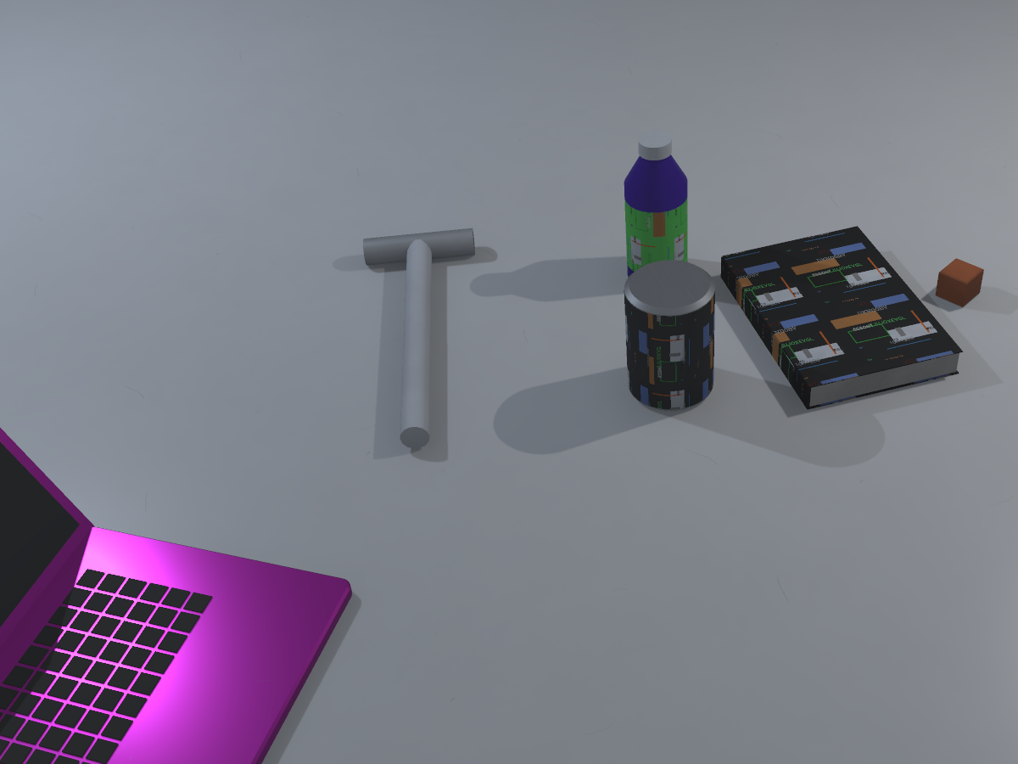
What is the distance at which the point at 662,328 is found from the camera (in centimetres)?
104.2

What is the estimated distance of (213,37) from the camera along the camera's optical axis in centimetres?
175.6

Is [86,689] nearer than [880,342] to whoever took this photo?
Yes

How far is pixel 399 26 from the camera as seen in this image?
1.73m

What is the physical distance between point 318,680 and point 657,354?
376 millimetres

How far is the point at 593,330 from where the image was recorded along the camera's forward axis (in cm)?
119.7

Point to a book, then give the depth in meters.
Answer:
[838, 317], 1.139 meters

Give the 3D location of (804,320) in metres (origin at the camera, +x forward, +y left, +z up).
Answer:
(1.141, -0.260, 0.054)

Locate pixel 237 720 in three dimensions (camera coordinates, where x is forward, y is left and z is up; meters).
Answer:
(0.887, 0.186, -0.232)

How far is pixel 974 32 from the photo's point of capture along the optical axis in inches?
61.84

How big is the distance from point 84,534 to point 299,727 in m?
0.27

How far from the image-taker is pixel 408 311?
1.21 m

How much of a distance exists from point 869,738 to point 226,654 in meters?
0.45

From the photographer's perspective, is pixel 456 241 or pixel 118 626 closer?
pixel 118 626

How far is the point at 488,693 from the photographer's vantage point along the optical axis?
0.90 m

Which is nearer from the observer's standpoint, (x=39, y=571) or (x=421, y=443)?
(x=39, y=571)

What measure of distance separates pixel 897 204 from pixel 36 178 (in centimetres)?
96.4

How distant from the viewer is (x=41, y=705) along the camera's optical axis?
2.988 feet

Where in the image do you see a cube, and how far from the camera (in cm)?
[959, 282], 116.0 cm
